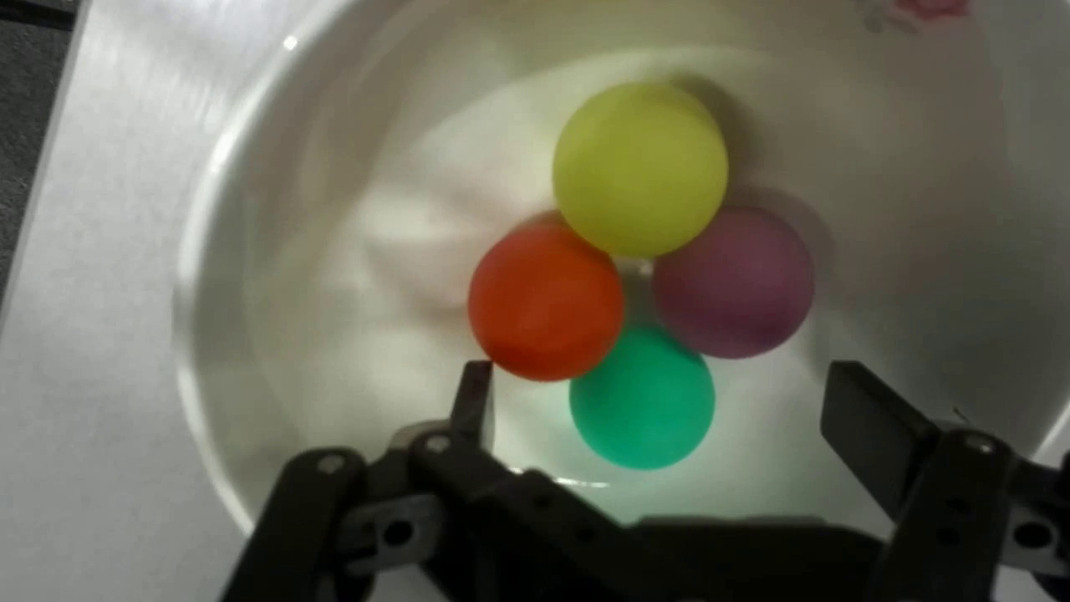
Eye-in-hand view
Pushing the red ball at pixel 546,298 in a straight line until it touches the purple ball at pixel 732,283: which way does the red ball at pixel 546,298 travel in the camera's view, right or left?
right
Counting objects from the left edge of the photo, would the purple ball at pixel 732,283 be counted before the red ball at pixel 546,298?
no
